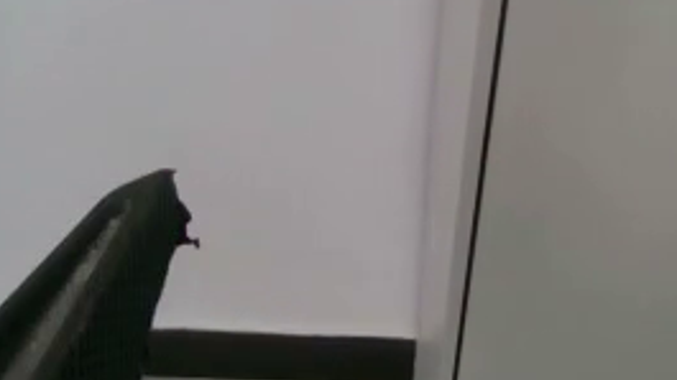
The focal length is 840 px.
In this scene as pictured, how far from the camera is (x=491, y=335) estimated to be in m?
0.440

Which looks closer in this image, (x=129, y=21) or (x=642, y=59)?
(x=642, y=59)

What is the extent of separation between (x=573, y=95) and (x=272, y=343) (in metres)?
0.476

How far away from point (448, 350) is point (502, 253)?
0.074 metres

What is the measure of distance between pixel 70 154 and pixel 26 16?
112mm

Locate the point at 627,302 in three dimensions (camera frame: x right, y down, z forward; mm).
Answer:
(152, 59, 423)

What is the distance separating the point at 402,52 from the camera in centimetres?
60.3

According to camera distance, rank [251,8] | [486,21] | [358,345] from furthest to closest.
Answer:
[358,345] > [251,8] > [486,21]

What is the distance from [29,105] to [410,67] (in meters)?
0.287

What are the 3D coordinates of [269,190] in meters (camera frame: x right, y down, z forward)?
(-0.055, 0.000, 0.678)

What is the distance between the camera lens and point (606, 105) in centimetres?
35.4

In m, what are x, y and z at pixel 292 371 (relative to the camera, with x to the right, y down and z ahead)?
(-0.043, 0.170, 0.780)

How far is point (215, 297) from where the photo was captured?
74.4 cm

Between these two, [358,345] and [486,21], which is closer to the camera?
[486,21]

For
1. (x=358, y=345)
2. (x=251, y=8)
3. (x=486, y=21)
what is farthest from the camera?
(x=358, y=345)

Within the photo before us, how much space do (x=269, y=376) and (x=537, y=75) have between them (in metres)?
0.513

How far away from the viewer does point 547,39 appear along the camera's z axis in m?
0.336

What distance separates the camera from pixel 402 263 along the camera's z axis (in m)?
0.711

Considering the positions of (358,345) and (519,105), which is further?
(358,345)

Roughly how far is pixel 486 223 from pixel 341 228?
309mm

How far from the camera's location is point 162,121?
650mm

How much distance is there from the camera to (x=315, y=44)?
0.607 meters

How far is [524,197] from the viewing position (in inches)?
15.12
